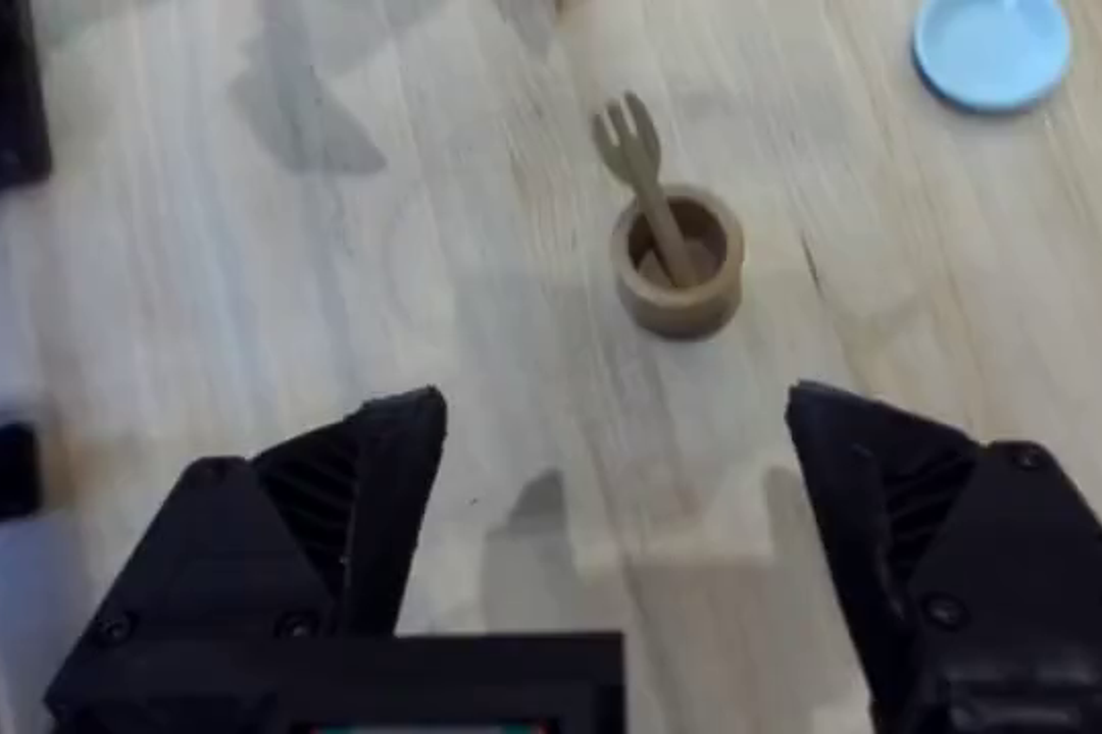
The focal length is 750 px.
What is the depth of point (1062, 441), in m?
0.366
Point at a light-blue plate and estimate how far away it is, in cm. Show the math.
Pixel: (992, 47)
Endpoints: (913, 58), (1068, 58)
Span in the image = 1068 - 913 = 155 px
Actual span ≈ 7.8 cm
Depth = focal length · actual span / span in the image = 750 · 7.8 / 155 = 37.7 cm
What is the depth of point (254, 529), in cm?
14.6
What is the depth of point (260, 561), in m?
0.138
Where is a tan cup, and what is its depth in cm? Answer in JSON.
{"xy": [680, 261], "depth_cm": 34.5}
